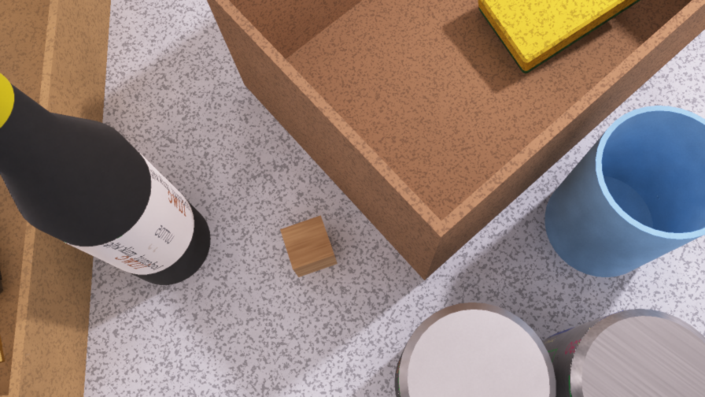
Who is nearer to the camera, point (676, 130) or the block at (308, 246)?
Answer:
point (676, 130)
How much more distant from the viewpoint is point (262, 28) than point (615, 123) (centimeters)? Number only.
Answer:
8.8
Which of the two, point (408, 234) or point (419, 300), is further from the camera?
Answer:
point (419, 300)
Report the depth value at point (205, 148). Give it in centimeters. Number only.
Answer:
44.8
